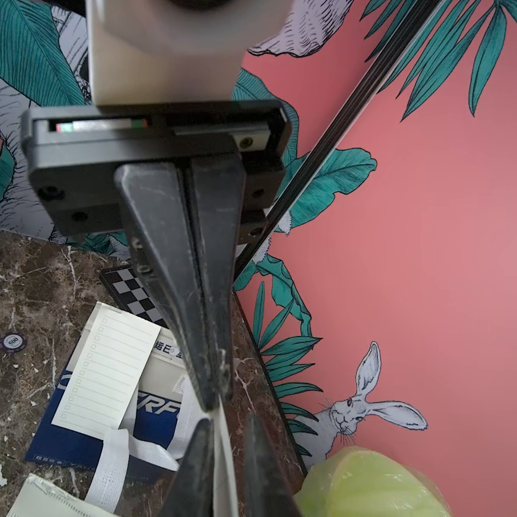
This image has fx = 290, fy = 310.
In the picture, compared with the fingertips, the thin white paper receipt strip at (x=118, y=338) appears higher.
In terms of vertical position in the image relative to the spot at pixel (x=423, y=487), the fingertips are further up.
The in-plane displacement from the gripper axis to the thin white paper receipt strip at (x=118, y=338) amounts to 4.9 inches left and 5.1 inches down.
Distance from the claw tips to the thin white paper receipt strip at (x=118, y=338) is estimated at 10.5 inches.
